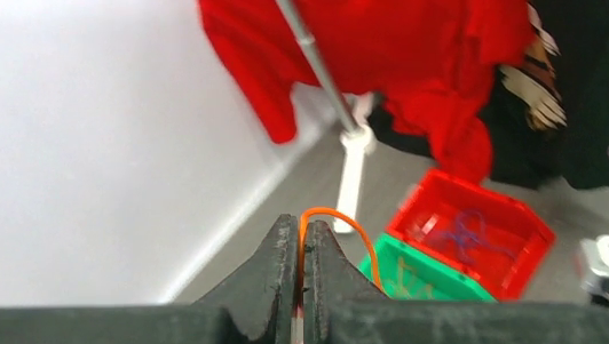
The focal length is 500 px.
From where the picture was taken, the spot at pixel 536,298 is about 632 mm away.
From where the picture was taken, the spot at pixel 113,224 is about 743 mm away.
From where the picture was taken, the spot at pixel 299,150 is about 933 mm away.
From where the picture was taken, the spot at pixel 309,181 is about 892 mm away.
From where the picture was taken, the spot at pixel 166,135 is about 748 mm away.
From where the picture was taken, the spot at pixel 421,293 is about 684 mm away.
